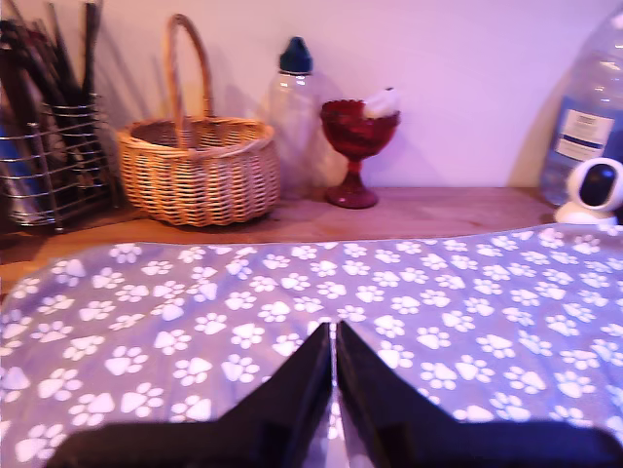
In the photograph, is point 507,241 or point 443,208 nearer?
point 507,241

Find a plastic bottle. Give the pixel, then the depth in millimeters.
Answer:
(290,117), 708 millimeters

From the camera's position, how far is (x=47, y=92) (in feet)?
1.890

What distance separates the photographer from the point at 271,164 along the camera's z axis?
2.074 ft

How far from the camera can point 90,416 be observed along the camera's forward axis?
1.135 ft

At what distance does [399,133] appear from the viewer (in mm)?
756

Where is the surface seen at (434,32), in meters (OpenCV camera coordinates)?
(0.184, -0.316, 0.680)

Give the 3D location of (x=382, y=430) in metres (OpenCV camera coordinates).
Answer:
(0.010, 0.029, 0.067)

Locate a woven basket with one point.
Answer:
[200, 166]

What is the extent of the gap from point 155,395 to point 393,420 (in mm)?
345

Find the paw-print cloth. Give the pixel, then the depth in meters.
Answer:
[467, 323], 0.470 meters

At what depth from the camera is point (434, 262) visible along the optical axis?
22.47 inches

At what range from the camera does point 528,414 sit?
0.368 meters

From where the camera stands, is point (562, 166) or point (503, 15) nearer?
point (503, 15)

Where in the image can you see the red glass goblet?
(357,146)

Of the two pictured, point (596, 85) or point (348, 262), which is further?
point (596, 85)

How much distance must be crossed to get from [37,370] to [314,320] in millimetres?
254

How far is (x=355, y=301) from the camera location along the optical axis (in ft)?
1.608

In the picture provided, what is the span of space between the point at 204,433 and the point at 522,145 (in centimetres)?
85.0

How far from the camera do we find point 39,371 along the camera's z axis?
1.254 ft

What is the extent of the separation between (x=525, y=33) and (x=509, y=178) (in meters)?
0.249
